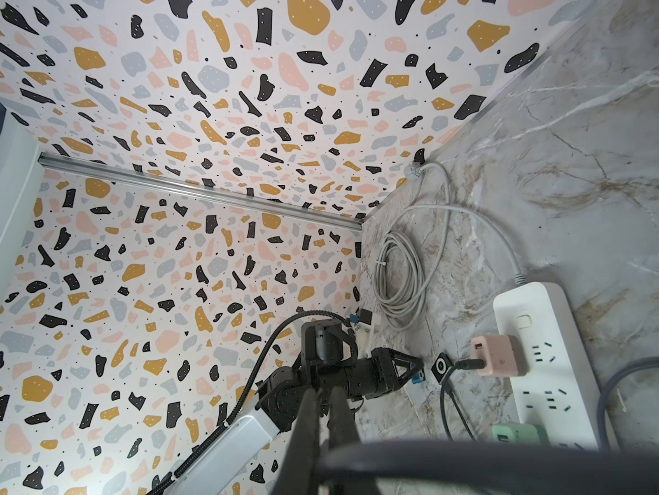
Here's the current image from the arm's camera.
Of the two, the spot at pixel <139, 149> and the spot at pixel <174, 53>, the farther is the spot at pixel <139, 149>.
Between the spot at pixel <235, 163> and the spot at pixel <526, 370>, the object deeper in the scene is the spot at pixel <235, 163>.
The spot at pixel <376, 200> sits 86 cm from the camera.
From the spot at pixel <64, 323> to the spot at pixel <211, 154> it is 56 cm.
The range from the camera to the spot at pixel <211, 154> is 71 cm.
